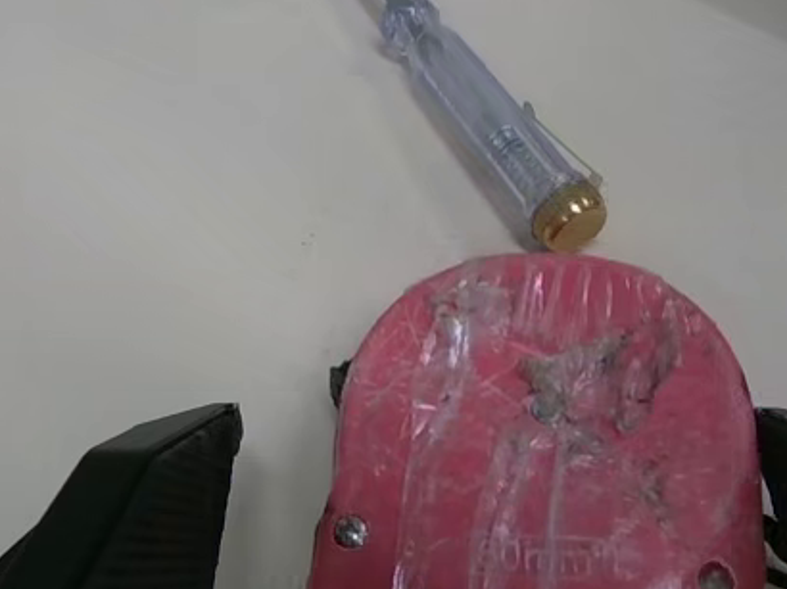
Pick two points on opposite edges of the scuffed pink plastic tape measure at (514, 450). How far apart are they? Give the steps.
Actual size ≈ 5.1 cm
Endpoints: (337, 441), (758, 463)
Size in the image = √((758 − 337)² + (463 − 441)²) = 422 px
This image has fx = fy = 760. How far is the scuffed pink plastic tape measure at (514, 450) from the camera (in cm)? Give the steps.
Distance from the camera = focal length × actual size ÷ size in the image = 760 × 5.1 ÷ 422 = 9.2 cm
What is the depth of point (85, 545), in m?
0.064
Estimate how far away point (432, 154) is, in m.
0.139
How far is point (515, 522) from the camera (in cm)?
8.9
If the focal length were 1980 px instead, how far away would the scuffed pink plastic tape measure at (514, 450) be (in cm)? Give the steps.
Distance from the camera = focal length × actual size ÷ size in the image = 1980 × 5.1 ÷ 422 = 23.9 cm
